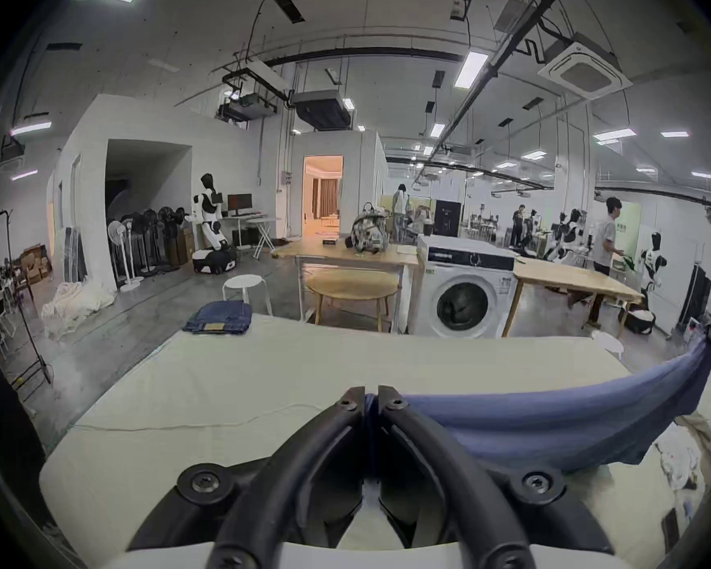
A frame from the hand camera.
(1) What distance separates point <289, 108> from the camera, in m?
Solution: 4.529
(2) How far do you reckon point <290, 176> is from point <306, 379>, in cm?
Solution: 649.1
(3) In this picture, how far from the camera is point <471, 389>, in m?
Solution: 0.594
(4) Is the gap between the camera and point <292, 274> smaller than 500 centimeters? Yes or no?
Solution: yes
